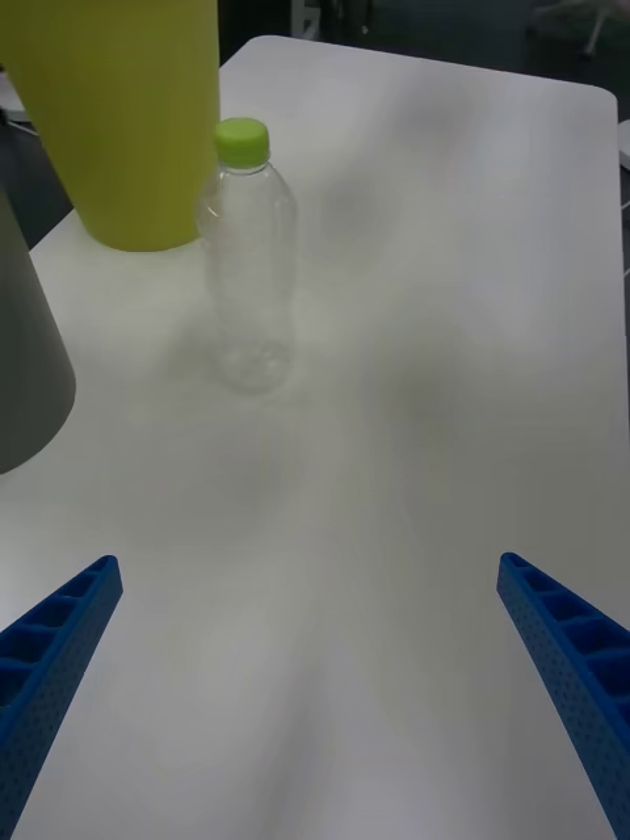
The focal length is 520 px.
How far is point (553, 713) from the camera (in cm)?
30.4
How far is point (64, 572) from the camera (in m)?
0.345
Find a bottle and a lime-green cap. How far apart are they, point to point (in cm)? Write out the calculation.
Bottle: pixel (248, 229), depth: about 31.3 cm
Lime-green cap: pixel (236, 141), depth: about 28.1 cm
Difference across the image: about 3.7 cm
Depth difference = 31.3 - 28.1 = 3.2 cm
Total distance = sqrt(difference across the image^2 + depth difference^2) = sqrt(3.7^2 + 3.2^2) = 4.9 cm
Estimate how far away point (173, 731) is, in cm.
29.4
